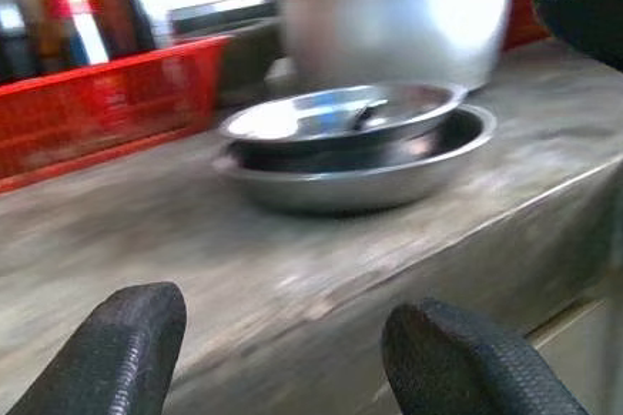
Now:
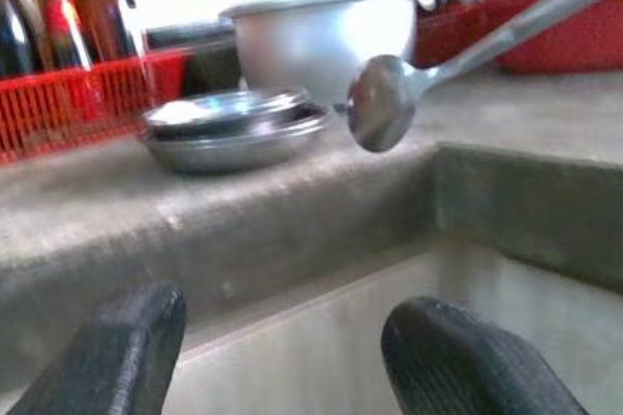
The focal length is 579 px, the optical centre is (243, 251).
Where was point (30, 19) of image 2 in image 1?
[24, 2]
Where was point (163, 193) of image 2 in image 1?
[269, 251]
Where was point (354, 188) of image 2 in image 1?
[533, 231]
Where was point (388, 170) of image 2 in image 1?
[571, 201]
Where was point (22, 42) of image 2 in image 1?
[15, 32]
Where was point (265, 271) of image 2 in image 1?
hidden
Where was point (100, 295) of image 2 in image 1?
out of view
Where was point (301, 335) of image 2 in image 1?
out of view
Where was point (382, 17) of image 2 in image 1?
out of view
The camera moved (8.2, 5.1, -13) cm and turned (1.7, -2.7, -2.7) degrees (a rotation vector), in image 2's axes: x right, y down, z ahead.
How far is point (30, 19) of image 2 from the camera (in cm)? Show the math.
Match in image 1: (24, 2)
Lens distortion: small
With the camera's turn undone = (24, 2) rotated by (-1.7, 2.7, 2.7) degrees = (68, 17)
Shift in x = 68 - 30 = 38 px
Pixels from centre = 68 - 243 = -175 px
Depth = (focal length × move right - pixels from centre × move ahead) / shift = (579 × 8.2 - (-175) × (-13)) / 38 = (4747.8 - 2275) / 38 = 2472.8 / 38 = 65.1 cm
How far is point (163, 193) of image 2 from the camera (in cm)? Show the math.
Match in image 1: (269, 251)
Lens distortion: small
With the camera's turn undone = (269, 251) rotated by (-1.7, 2.7, 2.7) degrees = (296, 270)
Shift in x = 296 - 163 = 133 px
Pixels from centre = 296 - 243 = 53 px
Depth = (focal length × move right - pixels from centre × move ahead) / shift = (579 × 8.2 - 53 × (-13)) / 133 = (4747.8 - (-689)) / 133 = 5436.8 / 133 = 40.9 cm
